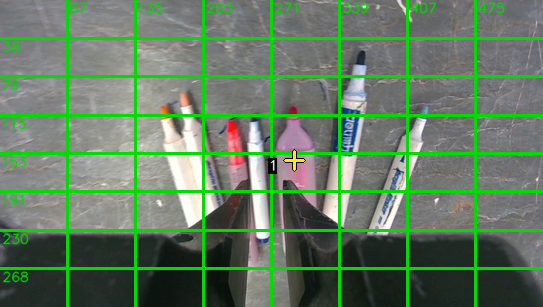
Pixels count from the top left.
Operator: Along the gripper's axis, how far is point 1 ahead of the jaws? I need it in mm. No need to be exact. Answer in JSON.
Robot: {"answer_mm": 17}
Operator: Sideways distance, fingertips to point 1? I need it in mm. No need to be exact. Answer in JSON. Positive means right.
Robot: {"right_mm": 16}
